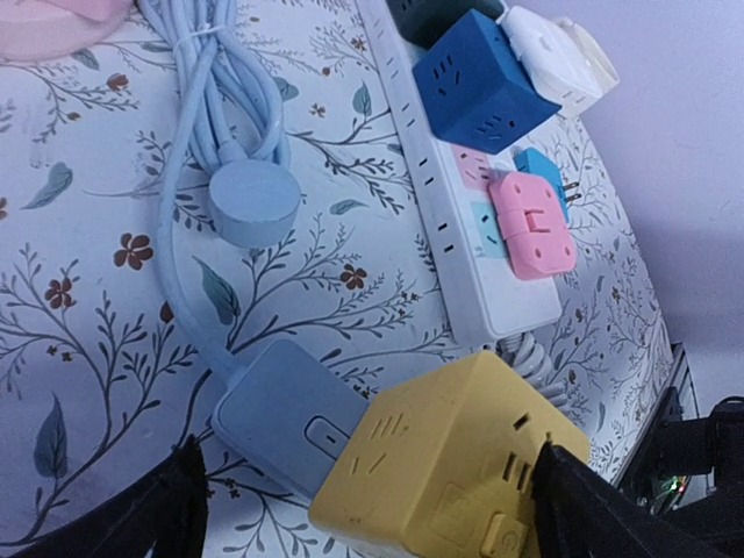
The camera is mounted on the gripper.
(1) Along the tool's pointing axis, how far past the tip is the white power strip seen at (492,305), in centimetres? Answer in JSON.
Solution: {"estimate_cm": 11.1}
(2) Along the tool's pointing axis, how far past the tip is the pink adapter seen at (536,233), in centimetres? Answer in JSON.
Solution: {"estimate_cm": 14.2}
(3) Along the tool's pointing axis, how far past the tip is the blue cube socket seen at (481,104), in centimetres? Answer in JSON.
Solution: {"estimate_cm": 14.7}
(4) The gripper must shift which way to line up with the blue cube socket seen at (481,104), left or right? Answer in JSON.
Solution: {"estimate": "right"}
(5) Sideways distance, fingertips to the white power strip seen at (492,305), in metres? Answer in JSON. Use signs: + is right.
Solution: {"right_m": 0.064}
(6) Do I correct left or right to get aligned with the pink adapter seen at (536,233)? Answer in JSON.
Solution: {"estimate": "right"}
